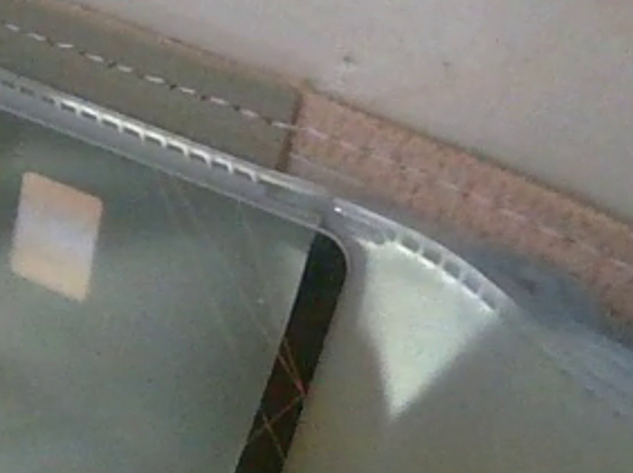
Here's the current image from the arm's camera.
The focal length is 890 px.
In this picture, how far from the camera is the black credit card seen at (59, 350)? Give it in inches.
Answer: 3.5 in
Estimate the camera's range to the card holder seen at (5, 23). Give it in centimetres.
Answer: 8.2 cm
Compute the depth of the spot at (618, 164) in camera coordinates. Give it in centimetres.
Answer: 7.0 cm
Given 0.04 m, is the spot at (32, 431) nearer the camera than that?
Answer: no
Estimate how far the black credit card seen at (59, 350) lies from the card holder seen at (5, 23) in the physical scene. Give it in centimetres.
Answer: 3.3 cm
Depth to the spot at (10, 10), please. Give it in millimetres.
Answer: 82 mm
